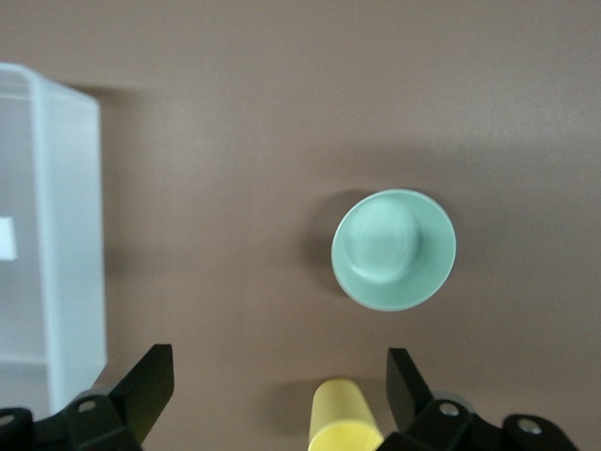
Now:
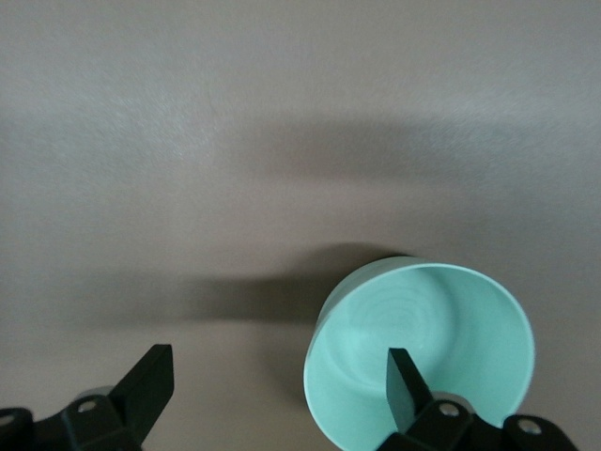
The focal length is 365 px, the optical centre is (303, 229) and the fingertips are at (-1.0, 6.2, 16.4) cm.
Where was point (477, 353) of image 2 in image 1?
[430, 255]
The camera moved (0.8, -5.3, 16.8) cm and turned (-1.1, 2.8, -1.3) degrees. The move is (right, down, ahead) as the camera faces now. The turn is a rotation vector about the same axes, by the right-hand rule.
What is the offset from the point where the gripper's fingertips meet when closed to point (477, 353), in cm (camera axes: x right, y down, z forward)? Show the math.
Match in image 1: (430, 255)
Lens distortion: small
With the camera's turn undone = (430, 255) rotated by (1.1, -2.8, 1.3) degrees = (410, 250)
Disparity in y = 250 - 353 = -103 px
Pixels from centre = 250 - 229 = 21 px
Depth = (focal length * move down - pixels from centre * move ahead) / disparity = (365 * (-5.3) - 21 * 16.8) / (-103) = (-1934.5 - 352.8) / (-103) = -2287.3 / (-103) = 22.2 cm
Right of the camera = (x - centre x) * depth / focal length = (477 - 303) * 22.2 / 365 = 10.6 cm
Down from the camera = (y - centre y) * depth / focal length = (353 - 229) * 22.2 / 365 = 7.5 cm
From the fingertips = (right, down, depth) - fingertips = (10.6, 7.5, 22.2) - (-1.0, 6.2, 16.4) = (11.6, 1.3, 5.8) cm
Would the fingertips close on that exact spot? no
